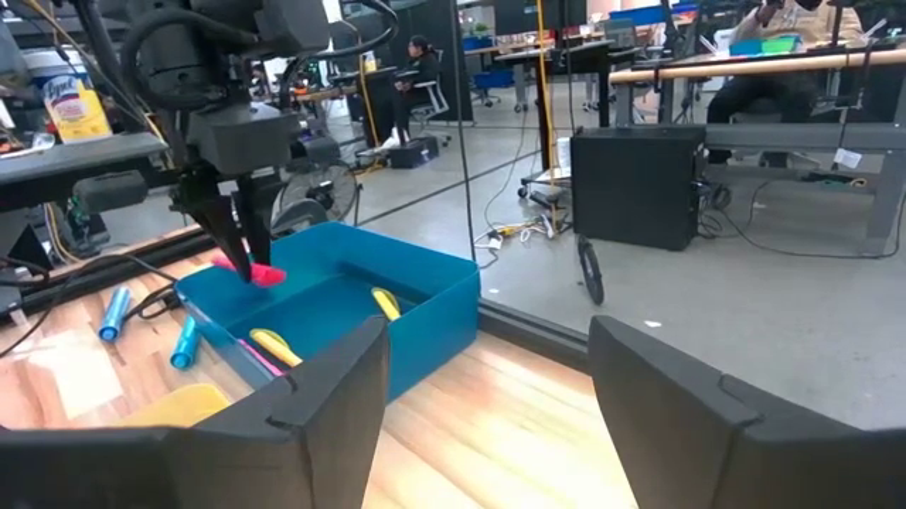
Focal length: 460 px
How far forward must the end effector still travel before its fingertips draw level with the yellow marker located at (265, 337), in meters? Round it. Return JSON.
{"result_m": 0.28}
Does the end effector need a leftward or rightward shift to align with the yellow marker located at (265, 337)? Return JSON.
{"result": "left"}
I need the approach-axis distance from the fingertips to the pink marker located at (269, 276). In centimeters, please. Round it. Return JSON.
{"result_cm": 25}
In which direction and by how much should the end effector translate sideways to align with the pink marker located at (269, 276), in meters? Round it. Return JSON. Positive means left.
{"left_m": 0.16}
